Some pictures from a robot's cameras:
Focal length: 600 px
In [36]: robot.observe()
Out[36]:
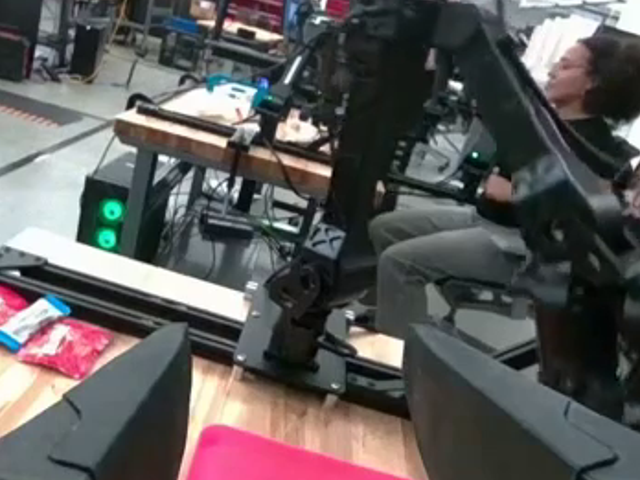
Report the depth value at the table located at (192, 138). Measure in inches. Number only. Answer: 64.1
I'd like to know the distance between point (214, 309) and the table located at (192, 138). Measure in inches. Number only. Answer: 38.6
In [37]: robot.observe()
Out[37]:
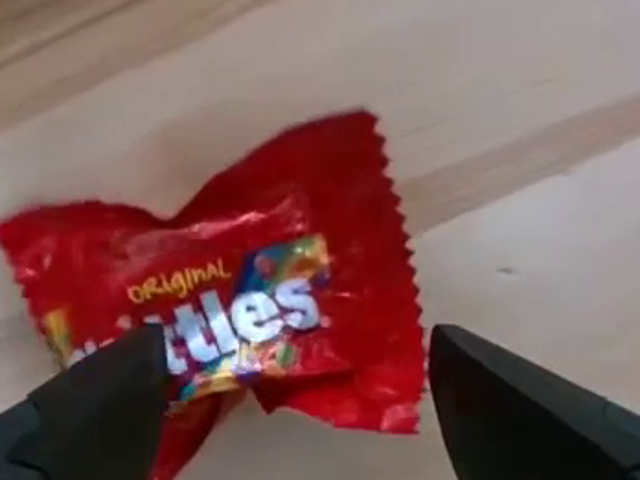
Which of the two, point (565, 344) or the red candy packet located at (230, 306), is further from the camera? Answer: point (565, 344)
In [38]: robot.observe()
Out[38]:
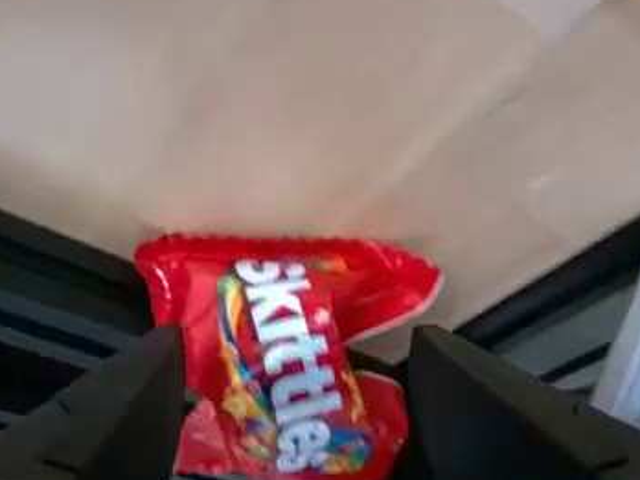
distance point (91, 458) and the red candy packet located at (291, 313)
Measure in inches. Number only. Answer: 2.8
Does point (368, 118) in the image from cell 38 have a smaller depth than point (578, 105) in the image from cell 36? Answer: yes
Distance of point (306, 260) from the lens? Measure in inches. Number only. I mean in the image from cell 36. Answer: 24.5
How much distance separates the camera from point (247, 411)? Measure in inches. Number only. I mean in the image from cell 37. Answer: 5.0
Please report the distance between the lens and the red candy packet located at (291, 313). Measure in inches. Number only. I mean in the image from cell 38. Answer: 4.9
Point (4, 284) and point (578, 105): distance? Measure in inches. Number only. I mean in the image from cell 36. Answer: 65.3
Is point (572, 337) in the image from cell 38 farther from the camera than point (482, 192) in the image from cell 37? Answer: yes
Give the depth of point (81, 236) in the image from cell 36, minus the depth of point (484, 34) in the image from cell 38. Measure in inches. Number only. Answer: 81.5
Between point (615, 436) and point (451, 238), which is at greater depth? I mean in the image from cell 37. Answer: point (451, 238)
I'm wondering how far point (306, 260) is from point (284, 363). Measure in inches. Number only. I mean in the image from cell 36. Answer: 4.9
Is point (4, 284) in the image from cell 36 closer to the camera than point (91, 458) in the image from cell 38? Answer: no
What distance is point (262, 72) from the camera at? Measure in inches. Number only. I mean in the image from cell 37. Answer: 4.8
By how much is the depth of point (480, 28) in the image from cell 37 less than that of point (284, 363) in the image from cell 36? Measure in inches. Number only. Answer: 21.0
